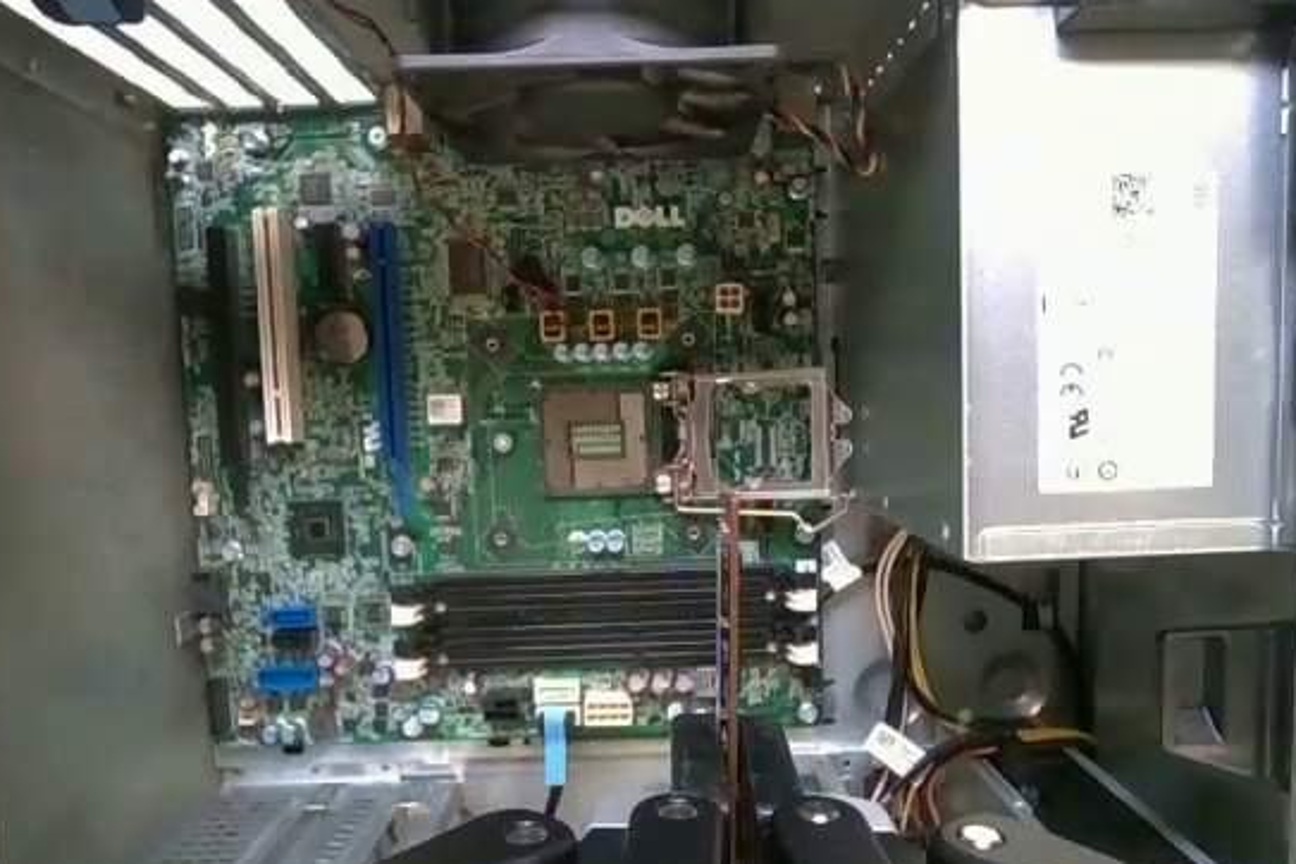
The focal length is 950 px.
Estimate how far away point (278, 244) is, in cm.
34.3
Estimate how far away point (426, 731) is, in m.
0.378
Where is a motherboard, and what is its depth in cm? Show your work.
Position in the image: (485, 392)
Opposite edges: (189, 436), (833, 419)
Size in pixels = √((833 - 189)² + (436 - 419)²) = 644 px
Actual size ≈ 24.7 cm
Distance = focal length × actual size / size in pixels = 950 × 24.7 / 644 = 36.4 cm
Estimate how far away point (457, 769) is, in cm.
39.6
